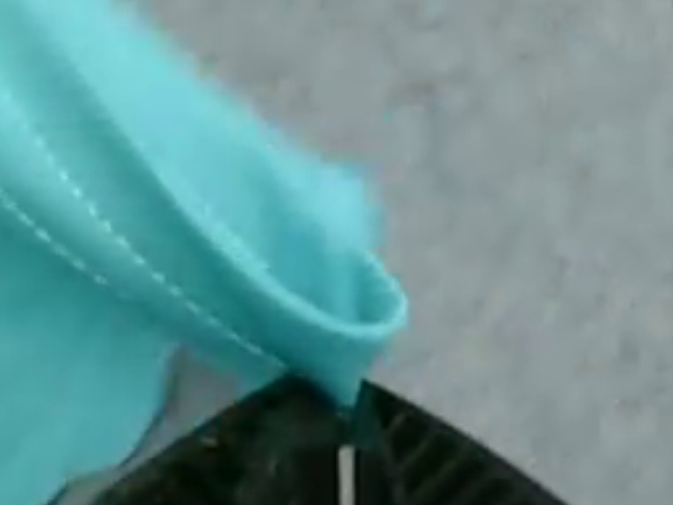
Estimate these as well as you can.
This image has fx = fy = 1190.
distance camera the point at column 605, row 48 432 mm.
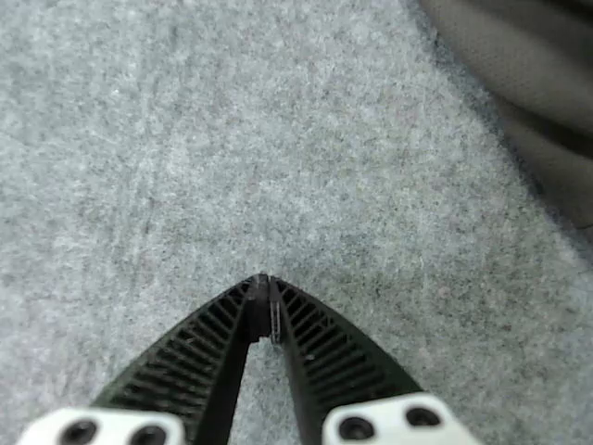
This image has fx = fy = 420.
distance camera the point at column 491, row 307 130 mm.
